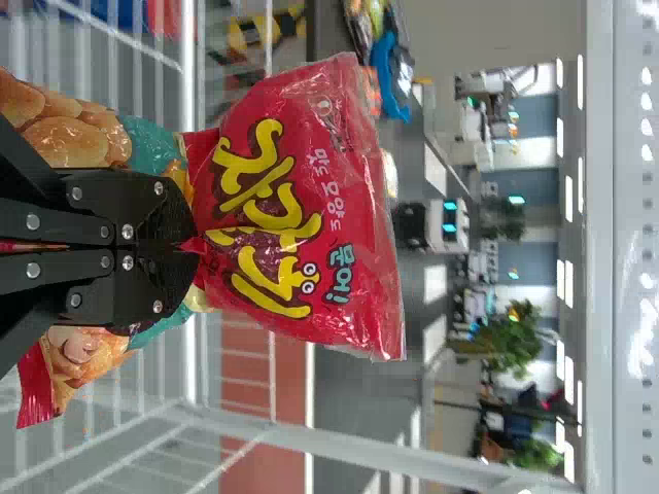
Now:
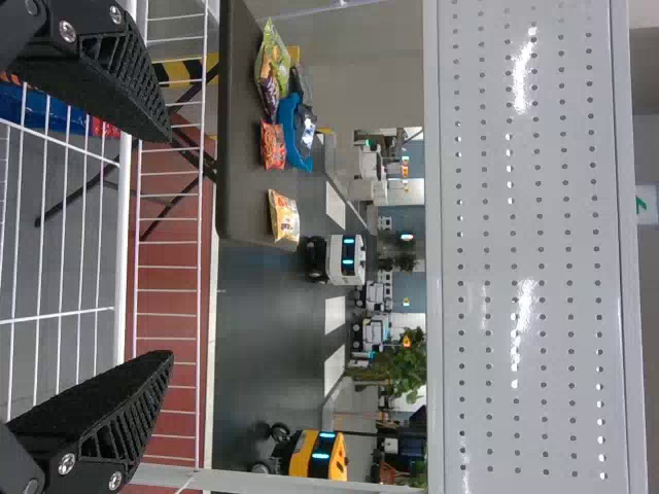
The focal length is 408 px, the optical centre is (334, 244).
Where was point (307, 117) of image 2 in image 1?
[403, 61]
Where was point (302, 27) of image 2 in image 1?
out of view
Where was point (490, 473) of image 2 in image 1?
out of view
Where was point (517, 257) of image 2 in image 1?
out of view
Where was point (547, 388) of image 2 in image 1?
out of view
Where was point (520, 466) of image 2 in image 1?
out of view
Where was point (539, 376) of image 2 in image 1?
out of view
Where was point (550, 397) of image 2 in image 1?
out of view
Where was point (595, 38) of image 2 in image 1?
out of view
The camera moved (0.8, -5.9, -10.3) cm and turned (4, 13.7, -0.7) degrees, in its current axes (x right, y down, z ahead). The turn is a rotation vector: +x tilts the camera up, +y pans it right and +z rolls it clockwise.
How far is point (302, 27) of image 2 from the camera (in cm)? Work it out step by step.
In image 1: out of view, so can't triangulate
Estimated depth ≈ 173.0 cm
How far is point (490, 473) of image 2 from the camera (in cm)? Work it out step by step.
In image 1: out of view, so can't triangulate
Estimated depth ≈ 38.1 cm
